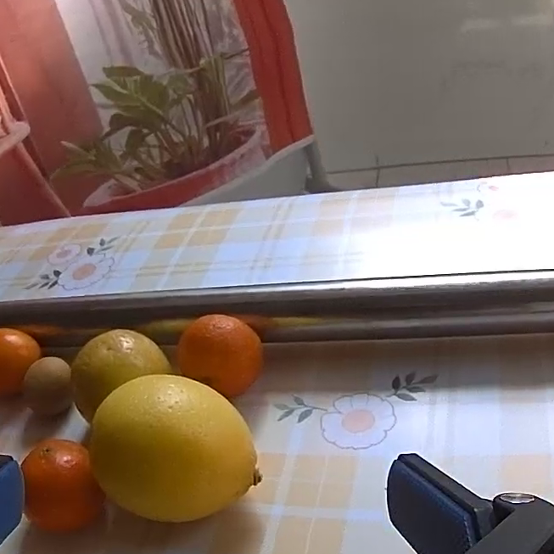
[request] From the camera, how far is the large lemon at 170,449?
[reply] around 21.4 cm
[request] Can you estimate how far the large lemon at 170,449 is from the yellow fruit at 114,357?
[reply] around 6.5 cm
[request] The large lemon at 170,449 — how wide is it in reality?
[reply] around 6.0 cm
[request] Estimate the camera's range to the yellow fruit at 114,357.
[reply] around 26.7 cm
